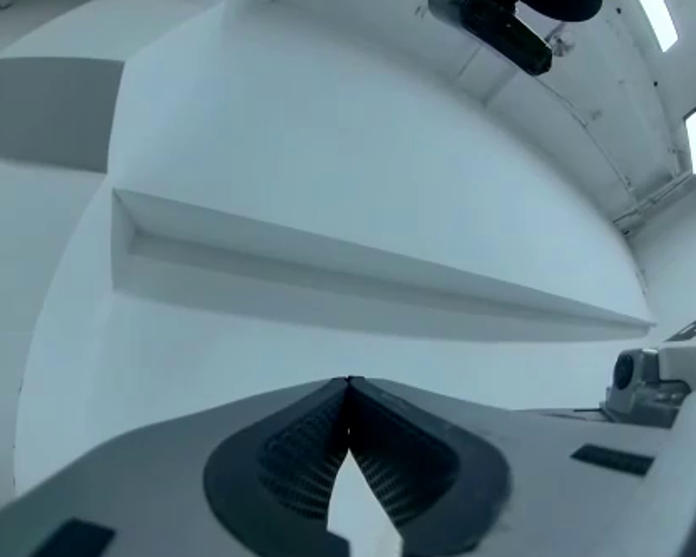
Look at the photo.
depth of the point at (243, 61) around 60.5cm
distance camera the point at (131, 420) around 34.9cm
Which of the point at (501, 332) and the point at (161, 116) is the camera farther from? the point at (501, 332)
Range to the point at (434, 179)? around 73.0cm
